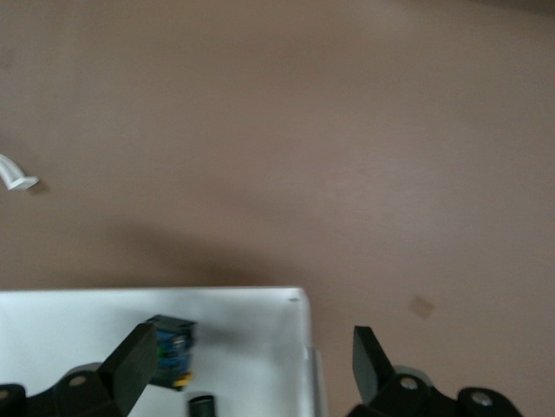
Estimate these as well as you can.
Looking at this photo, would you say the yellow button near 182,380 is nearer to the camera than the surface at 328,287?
yes
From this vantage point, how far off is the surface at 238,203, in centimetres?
about 46.8 centimetres
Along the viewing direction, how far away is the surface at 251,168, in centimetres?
about 46.8 centimetres
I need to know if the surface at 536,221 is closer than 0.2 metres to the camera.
no
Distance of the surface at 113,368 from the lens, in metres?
about 0.114 metres
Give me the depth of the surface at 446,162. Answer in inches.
about 17.7 inches
